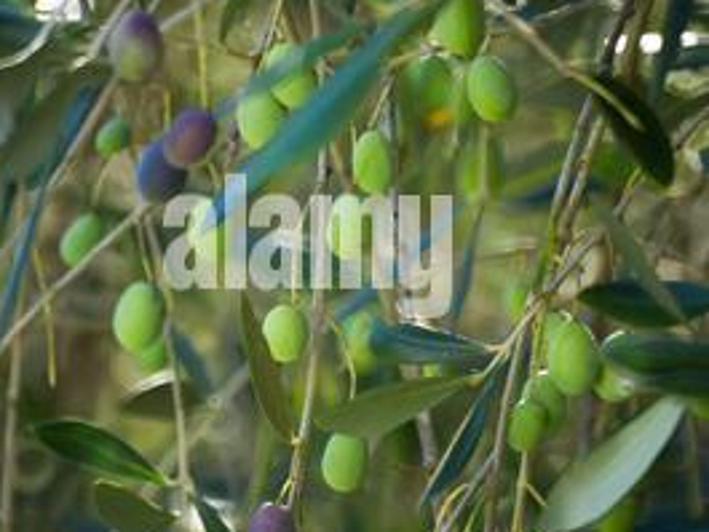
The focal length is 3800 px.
Of the narrow green leaf located at (x=322, y=110) and the unripe olive located at (x=573, y=359), the object with the longer maximum extent is the narrow green leaf.
From where the picture was taken, the unripe olive located at (x=573, y=359) is about forty-one inches away.
The narrow green leaf located at (x=322, y=110) lies at roughly thirty-five inches from the camera.
